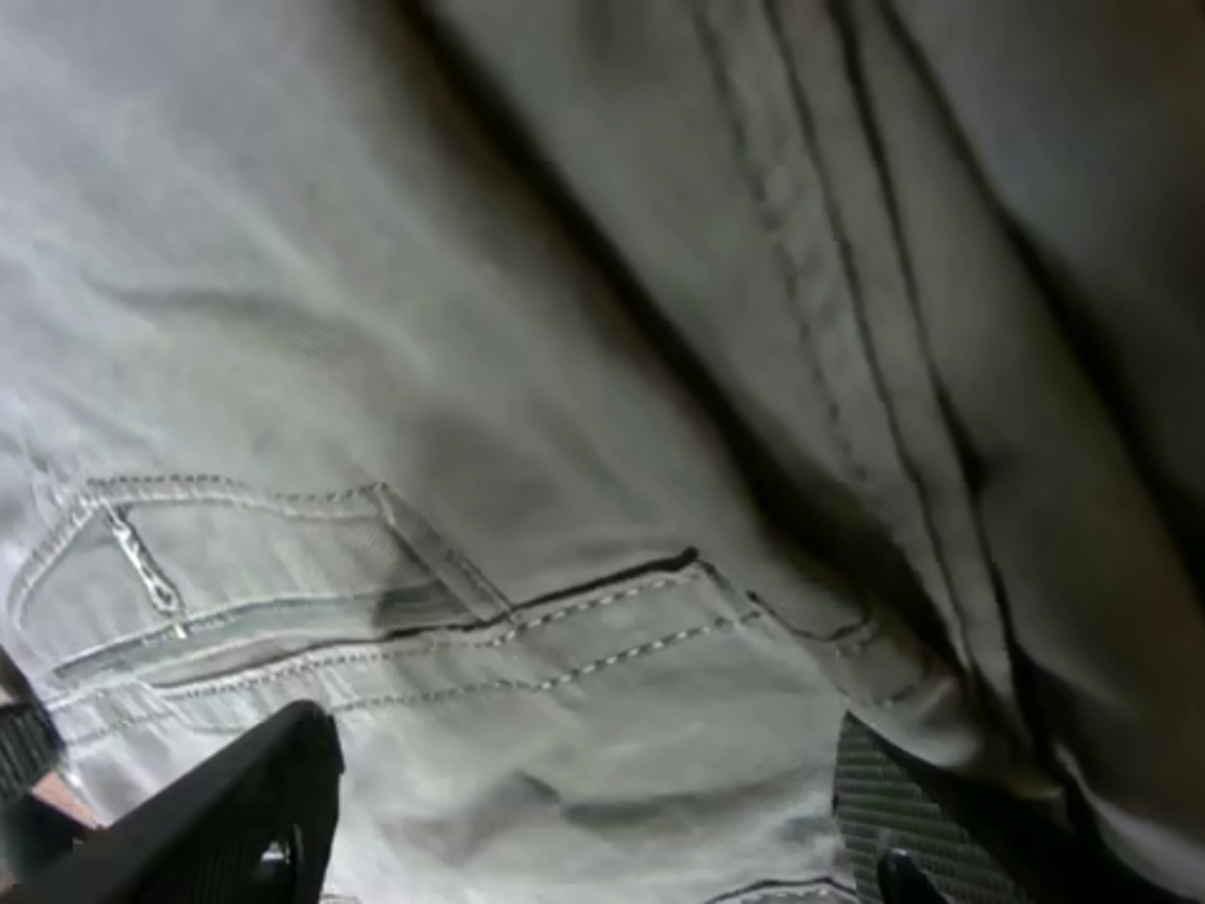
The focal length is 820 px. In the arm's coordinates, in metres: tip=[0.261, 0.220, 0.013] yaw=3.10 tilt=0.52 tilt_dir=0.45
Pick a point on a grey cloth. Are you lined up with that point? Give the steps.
Grey cloth: at (591, 385)
Going straight down, the gripper lands at: (614, 698)
Gap right in the picture ~ -0.007 m
Gap up in the picture ~ 0.041 m
Picture right, in the arm's axes = (cos(yaw), sin(yaw)) = (cos(3.10), sin(3.10)) = (-0.999, 0.042)
Picture up, in the arm's axes = (-sin(yaw), cos(yaw)) = (-0.042, -0.999)
Move = gap right * picture right + gap up * picture up = -0.007 * (-0.999, 0.042) + 0.041 * (-0.042, -0.999) = (0.005, -0.041) m
New position = tip + move = (0.261, 0.220) + (0.005, -0.041) = (0.266, 0.179) m
Distance to move = sqrt(0.005**2 + (-0.041)**2) = 0.041 m
Lined up (within 0.02 m)? 0.041 >= 0.02, so no
